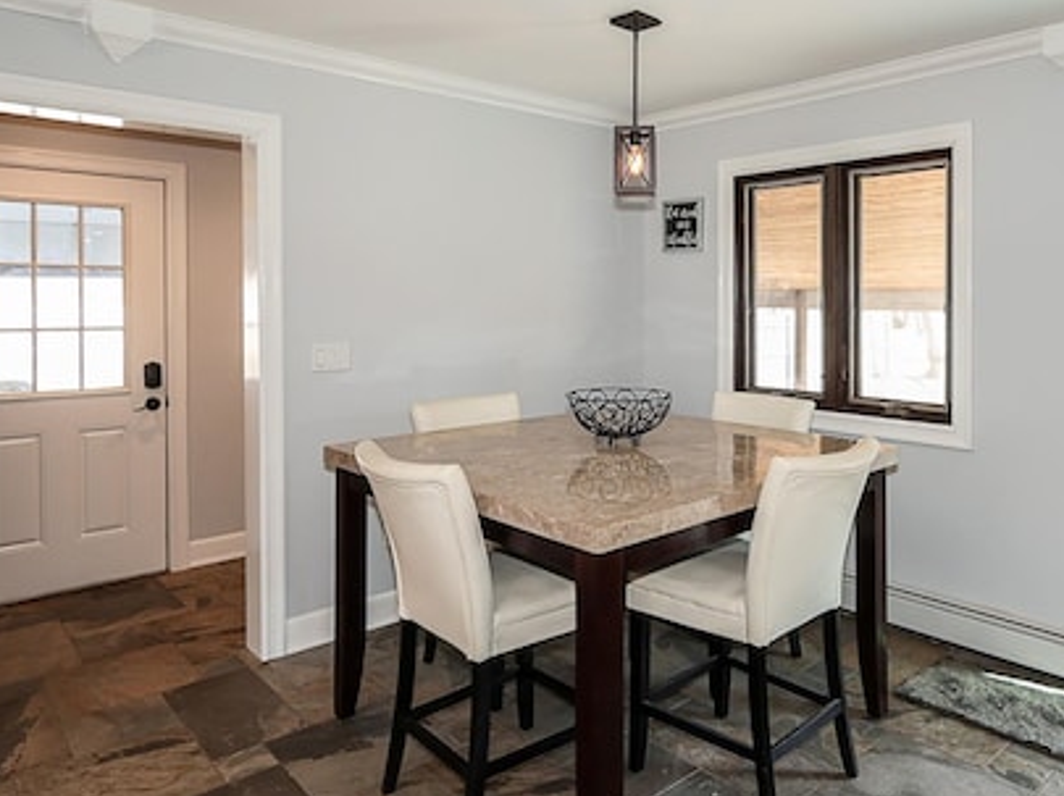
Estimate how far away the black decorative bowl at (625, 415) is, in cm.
279.5
